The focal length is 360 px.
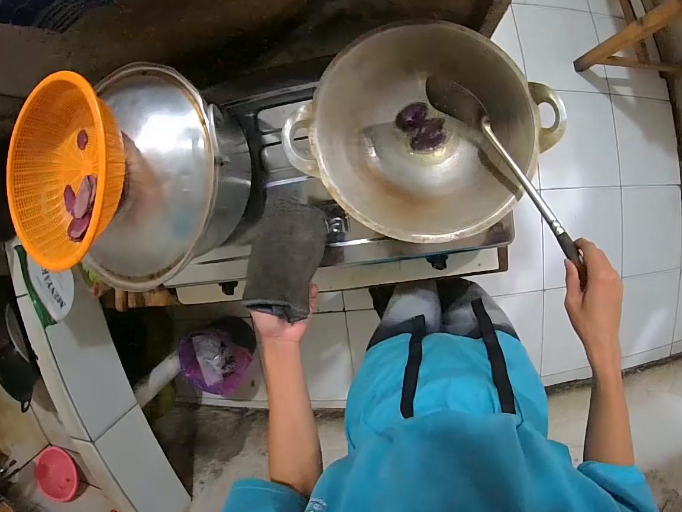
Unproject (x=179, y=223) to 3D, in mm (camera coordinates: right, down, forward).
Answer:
(-215, -41, 446)

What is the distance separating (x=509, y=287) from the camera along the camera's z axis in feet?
4.246

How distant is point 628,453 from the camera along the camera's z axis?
11.27 inches

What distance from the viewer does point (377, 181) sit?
21.30 inches

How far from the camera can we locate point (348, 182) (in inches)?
20.80

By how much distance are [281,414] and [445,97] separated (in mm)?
509

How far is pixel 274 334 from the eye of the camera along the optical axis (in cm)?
49.4

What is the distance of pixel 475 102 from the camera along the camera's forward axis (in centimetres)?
45.4

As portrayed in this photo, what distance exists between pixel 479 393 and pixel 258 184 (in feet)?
1.590

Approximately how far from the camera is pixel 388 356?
0.580 meters

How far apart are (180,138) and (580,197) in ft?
4.536

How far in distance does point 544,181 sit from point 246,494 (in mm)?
1344

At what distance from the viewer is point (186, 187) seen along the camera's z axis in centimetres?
42.2

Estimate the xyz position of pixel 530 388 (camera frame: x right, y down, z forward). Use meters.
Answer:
(0.269, 0.195, 0.448)

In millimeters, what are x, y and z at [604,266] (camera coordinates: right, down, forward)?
(300, 13, 337)

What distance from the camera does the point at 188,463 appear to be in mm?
1059

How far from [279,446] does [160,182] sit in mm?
371
